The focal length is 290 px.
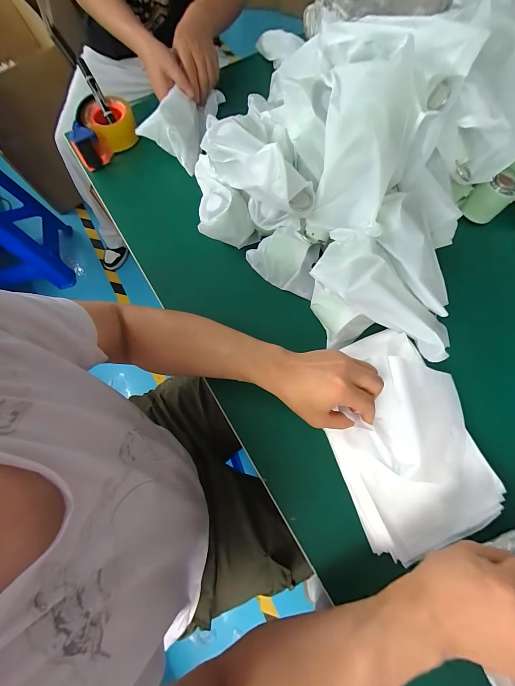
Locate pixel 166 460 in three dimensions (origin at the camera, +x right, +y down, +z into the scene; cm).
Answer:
(-12.6, 16.3, 40.3)

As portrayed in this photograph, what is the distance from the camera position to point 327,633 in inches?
11.34

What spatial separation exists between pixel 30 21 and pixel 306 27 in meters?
1.370

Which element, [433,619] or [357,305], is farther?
[357,305]

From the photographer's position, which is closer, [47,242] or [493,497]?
[493,497]

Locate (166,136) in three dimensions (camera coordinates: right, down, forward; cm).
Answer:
(-16.8, -38.3, 54.0)

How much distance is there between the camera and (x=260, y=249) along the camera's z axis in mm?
462

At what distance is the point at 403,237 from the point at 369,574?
0.420 meters

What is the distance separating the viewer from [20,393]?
23.9 cm

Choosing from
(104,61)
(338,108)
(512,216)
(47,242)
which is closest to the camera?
(338,108)

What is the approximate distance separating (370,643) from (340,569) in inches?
3.64

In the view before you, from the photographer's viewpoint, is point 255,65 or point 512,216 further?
point 255,65

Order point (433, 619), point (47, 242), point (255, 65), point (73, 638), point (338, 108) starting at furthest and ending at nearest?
1. point (47, 242)
2. point (255, 65)
3. point (338, 108)
4. point (433, 619)
5. point (73, 638)

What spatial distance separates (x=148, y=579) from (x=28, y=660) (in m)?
0.114

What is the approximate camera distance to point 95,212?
127.1 centimetres

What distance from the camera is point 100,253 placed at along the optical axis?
146.4 cm

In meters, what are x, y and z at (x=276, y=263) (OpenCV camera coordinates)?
(0.030, -0.126, 0.464)

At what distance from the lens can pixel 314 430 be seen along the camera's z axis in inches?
16.84

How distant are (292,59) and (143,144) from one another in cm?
31.4

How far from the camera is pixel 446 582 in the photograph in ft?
0.885

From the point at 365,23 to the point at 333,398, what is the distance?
518 mm

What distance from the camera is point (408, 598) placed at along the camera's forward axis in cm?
27.8

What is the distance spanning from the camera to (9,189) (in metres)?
1.211
